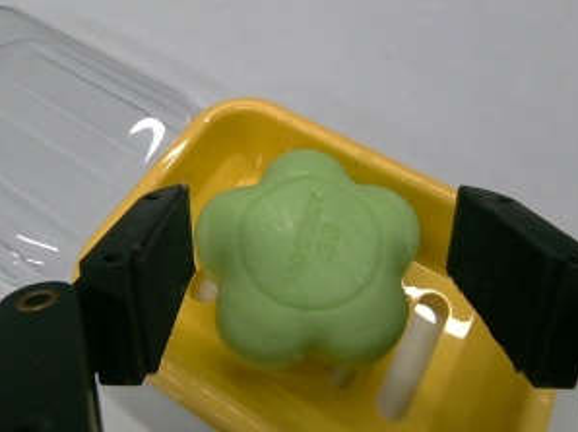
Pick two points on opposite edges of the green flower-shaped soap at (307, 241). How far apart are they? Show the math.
Actual size ≈ 6.0 cm
Endpoints: (281, 364), (326, 154)
Size in pixels = √((326 - 281)² + (364 - 154)²) = 215 px
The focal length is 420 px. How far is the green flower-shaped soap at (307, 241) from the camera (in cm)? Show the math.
Distance from the camera = focal length · actual size / size in pixels = 420 · 6.0 / 215 = 11.7 cm
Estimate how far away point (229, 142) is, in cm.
15.2
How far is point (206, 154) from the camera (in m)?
0.147
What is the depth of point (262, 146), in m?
0.154
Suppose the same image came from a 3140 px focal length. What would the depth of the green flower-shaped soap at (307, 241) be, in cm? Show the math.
Distance from the camera = focal length · actual size / size in pixels = 3140 · 6.0 / 215 = 87.6 cm
